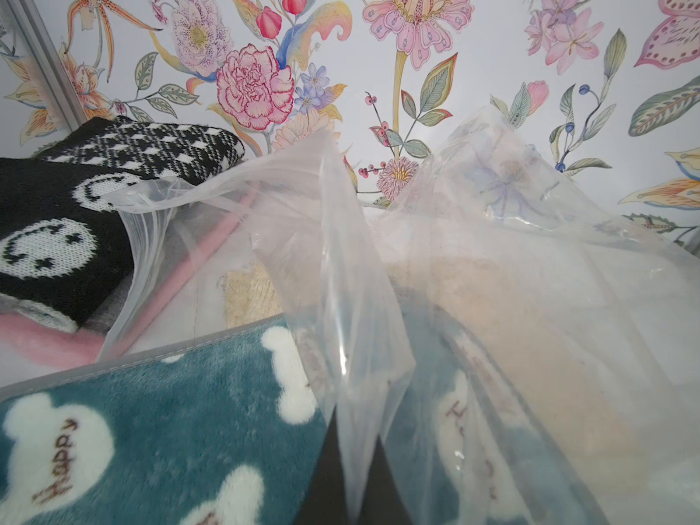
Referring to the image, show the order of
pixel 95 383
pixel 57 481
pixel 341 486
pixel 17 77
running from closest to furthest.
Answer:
pixel 341 486 < pixel 57 481 < pixel 95 383 < pixel 17 77

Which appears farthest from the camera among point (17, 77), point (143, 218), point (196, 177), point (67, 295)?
point (17, 77)

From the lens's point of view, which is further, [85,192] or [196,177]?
[196,177]

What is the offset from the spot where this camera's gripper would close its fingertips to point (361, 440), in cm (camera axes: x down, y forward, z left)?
(-0.5, -2.0, -0.2)

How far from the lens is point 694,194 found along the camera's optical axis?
43.0 cm

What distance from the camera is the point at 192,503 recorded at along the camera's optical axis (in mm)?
141

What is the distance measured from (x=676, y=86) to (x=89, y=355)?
73.7cm

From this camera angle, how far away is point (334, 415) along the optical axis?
0.278ft

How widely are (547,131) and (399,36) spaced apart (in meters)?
0.26

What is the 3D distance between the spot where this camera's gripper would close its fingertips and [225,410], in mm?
105

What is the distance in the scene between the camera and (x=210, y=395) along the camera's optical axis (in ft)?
0.57

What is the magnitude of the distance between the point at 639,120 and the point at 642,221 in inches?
6.08

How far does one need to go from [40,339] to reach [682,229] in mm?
826

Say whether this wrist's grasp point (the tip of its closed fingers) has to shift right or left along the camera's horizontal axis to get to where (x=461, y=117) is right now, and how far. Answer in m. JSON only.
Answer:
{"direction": "right", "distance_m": 0.178}

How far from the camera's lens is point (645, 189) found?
0.45 meters

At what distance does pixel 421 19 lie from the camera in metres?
0.41

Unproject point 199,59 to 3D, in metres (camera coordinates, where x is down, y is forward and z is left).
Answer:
(-0.341, 0.516, 0.271)

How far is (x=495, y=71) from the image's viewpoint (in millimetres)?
420

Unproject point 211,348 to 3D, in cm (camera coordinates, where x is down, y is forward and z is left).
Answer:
(5.2, 19.5, 9.1)

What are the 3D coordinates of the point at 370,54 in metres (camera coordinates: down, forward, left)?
(-0.304, 0.449, -0.032)

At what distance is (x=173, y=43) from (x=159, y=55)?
0.131ft

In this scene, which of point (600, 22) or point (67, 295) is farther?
point (600, 22)

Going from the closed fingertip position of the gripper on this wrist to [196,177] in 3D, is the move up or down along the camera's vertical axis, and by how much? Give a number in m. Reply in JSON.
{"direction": "up", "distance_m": 0.144}

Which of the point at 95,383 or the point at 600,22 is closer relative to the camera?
the point at 95,383

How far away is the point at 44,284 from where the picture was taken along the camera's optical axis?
222mm

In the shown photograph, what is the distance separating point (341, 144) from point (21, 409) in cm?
49.4

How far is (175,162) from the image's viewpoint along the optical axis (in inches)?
13.84
